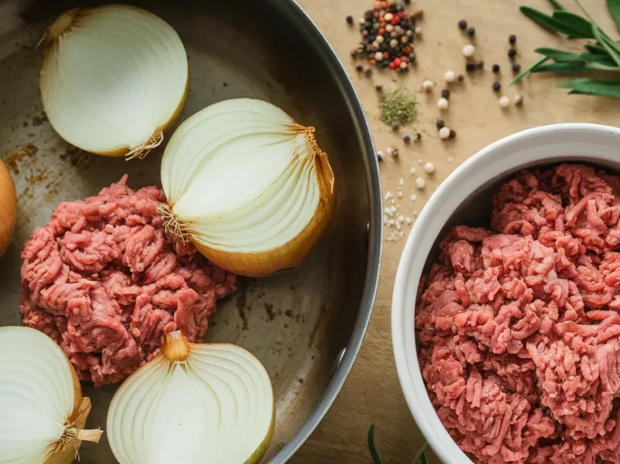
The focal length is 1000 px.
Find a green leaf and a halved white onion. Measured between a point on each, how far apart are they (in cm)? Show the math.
Green leaf: at (602, 89), depth ≈ 49.3 cm
Halved white onion: at (248, 186), depth ≈ 47.0 cm
Difference in the image plane ≈ 17.9 cm
Depth difference = 49.3 - 47.0 = 2.3 cm
Total distance = sqrt(difference in the image plane^2 + depth difference^2) = sqrt(17.9^2 + 2.3^2) = 18.0 cm
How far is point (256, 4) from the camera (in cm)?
50.0
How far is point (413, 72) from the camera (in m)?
0.510
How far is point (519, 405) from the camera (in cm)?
42.7
